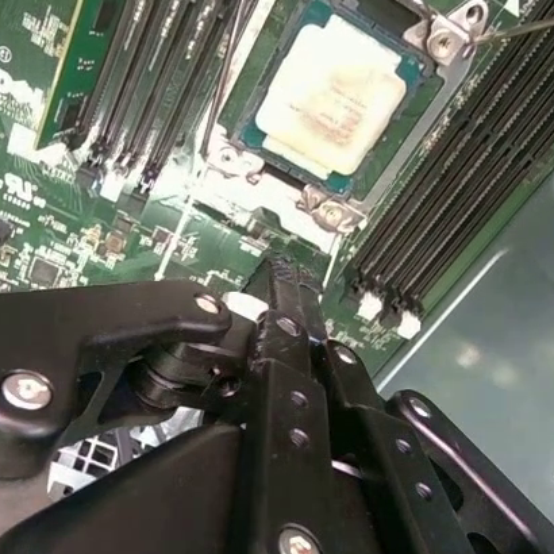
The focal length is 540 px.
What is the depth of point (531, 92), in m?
0.190
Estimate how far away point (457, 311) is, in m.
0.232
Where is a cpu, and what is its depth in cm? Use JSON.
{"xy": [335, 96], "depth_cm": 18.6}
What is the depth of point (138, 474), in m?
0.070
